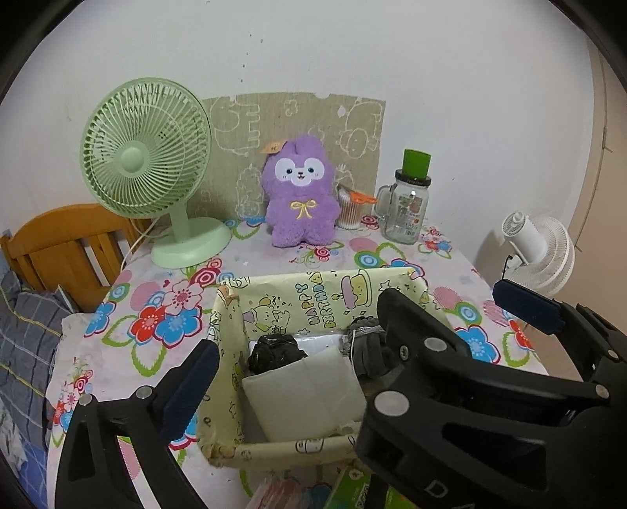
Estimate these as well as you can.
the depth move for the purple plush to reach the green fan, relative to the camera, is closer
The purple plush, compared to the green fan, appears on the right side in the image.
